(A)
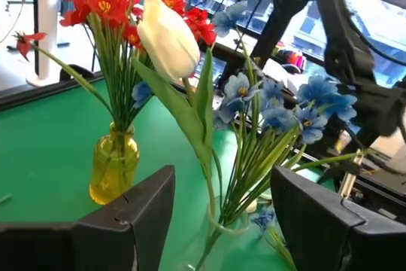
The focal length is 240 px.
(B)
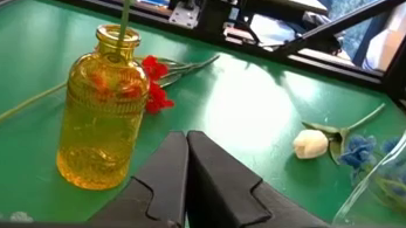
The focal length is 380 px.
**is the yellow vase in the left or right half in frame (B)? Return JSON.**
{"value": "left"}

